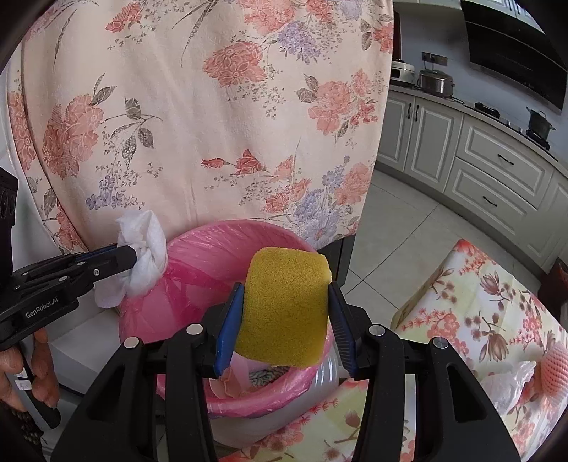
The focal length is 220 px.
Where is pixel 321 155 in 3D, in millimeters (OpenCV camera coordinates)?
(73, -158, 416)

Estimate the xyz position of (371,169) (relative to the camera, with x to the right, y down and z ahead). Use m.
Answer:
(0.227, -0.171, 0.526)

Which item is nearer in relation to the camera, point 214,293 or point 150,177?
point 150,177

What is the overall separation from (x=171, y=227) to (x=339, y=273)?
2.192ft

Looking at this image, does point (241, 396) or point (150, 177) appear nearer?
point (241, 396)

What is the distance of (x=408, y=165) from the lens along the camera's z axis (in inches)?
59.02

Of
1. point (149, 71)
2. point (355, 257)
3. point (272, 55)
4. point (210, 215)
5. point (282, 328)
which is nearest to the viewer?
point (282, 328)

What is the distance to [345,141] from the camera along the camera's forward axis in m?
0.431

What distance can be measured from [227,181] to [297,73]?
0.700ft

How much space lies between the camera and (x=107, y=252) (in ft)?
0.408

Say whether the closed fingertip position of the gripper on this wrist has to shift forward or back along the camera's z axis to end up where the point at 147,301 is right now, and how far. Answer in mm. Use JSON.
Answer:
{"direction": "forward", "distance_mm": 103}

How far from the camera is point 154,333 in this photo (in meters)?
0.230

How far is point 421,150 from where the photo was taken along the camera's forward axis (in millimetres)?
1321

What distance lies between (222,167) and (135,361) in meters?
0.301

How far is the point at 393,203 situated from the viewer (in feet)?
4.748

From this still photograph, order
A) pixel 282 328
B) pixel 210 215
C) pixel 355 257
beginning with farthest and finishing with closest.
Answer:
1. pixel 355 257
2. pixel 210 215
3. pixel 282 328

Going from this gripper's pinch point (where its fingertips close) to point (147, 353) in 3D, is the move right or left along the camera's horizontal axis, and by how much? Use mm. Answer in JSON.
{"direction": "left", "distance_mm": 56}

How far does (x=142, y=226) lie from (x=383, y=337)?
173 mm

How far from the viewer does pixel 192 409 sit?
0.042 m

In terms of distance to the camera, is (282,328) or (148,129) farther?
(148,129)

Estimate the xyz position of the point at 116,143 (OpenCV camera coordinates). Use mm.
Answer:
(-208, -112, 193)

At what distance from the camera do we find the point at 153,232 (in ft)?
0.492

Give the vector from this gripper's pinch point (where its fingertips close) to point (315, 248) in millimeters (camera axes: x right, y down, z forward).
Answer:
(76, -1, 430)

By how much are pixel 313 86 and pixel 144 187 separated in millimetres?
317

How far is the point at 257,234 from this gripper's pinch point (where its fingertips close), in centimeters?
17.9

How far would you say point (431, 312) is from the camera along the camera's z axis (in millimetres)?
242

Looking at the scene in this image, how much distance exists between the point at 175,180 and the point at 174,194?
0.069ft
